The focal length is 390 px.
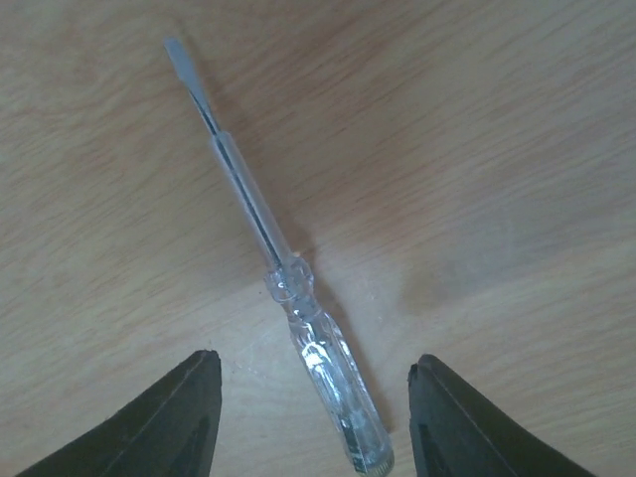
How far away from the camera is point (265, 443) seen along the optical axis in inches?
5.35

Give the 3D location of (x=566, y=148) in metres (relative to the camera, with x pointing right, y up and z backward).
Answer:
(0.059, 0.020, -0.090)

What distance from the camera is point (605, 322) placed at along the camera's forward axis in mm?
106

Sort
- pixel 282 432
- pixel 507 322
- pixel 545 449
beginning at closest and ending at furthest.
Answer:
pixel 545 449 < pixel 507 322 < pixel 282 432

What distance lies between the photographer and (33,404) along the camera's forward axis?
0.459ft

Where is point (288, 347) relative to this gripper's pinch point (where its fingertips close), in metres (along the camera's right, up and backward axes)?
(-0.009, 0.000, -0.023)

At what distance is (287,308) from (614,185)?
8.8cm

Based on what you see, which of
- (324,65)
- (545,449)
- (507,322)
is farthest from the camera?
(507,322)

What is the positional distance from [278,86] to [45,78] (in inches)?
2.28

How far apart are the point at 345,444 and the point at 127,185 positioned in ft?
0.324

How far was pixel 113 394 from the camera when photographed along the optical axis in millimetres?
134

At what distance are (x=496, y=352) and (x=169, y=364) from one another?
10.1 cm

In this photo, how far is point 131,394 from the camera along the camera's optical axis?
133 millimetres

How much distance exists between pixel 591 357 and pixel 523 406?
25mm

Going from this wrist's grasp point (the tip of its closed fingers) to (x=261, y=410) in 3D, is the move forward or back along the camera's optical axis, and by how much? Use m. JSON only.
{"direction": "forward", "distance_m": 0.035}

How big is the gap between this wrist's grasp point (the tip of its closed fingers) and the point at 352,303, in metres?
0.023

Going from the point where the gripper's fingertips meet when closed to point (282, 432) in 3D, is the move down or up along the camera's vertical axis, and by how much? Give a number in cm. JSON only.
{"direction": "down", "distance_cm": 3.4}

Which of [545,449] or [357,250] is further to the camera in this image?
[357,250]

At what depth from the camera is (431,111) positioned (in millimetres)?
90

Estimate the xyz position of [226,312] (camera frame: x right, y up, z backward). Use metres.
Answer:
(-0.026, -0.023, -0.116)

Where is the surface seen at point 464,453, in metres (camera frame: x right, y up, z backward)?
(0.026, -0.038, -0.068)

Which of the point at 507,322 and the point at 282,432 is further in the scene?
the point at 282,432

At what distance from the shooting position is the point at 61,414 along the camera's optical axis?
0.141m

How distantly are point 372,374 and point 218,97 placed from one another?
0.090 m

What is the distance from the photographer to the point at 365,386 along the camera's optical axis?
12.0 centimetres

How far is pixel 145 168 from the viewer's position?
0.101 m

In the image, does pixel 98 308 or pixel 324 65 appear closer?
pixel 324 65
